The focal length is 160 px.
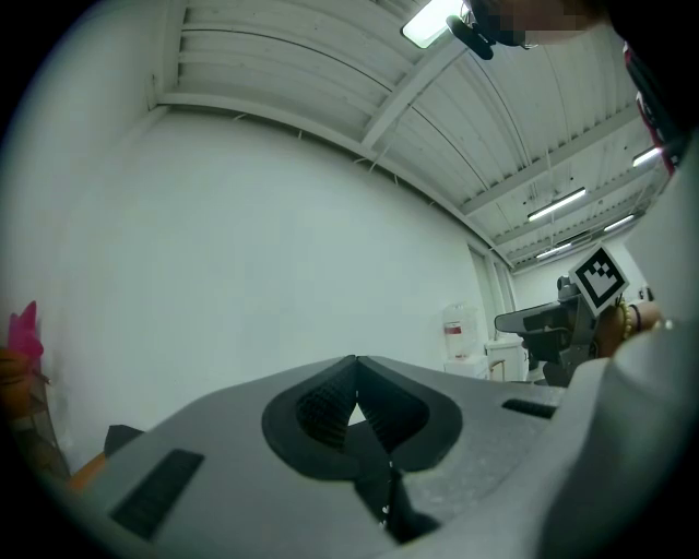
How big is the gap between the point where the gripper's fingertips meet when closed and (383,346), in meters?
0.942

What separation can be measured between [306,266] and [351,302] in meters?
0.322

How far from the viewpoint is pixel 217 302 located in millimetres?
589

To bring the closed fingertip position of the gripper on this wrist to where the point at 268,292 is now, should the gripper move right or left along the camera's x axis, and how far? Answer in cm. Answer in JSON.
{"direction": "left", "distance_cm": 40.3}

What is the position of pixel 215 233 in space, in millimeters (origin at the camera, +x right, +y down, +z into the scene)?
(-668, -210, 657)

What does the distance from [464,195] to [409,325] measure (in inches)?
85.43

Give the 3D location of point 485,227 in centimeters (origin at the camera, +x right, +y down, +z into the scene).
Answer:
(267.5, -97.4, 271.7)

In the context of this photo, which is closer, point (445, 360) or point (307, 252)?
point (307, 252)

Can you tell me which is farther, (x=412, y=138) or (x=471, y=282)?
(x=471, y=282)

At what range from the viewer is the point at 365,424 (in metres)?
0.699

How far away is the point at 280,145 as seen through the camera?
3.376ft

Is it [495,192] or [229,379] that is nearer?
[229,379]

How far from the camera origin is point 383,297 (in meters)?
1.071

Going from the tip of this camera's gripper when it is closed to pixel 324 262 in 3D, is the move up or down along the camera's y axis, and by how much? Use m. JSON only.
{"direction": "up", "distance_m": 0.130}

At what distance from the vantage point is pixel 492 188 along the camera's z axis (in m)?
1.753

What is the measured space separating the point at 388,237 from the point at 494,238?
3.548 metres

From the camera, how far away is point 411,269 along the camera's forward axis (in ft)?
4.338

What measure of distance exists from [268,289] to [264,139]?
1192 mm

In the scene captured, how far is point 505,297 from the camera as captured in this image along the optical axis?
128.73 inches

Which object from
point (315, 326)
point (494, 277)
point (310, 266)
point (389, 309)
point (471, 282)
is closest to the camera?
point (315, 326)

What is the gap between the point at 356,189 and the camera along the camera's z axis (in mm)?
1293

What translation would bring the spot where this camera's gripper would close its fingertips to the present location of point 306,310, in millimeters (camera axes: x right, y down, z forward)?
(-235, 118, 679)

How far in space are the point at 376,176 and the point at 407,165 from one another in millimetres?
441

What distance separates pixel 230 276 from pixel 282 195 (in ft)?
1.896

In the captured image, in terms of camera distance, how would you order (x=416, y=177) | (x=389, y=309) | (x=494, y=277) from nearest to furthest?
(x=389, y=309) → (x=416, y=177) → (x=494, y=277)

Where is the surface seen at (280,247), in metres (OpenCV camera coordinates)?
(-0.379, -0.151, 0.818)

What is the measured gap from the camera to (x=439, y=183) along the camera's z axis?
183.8 centimetres
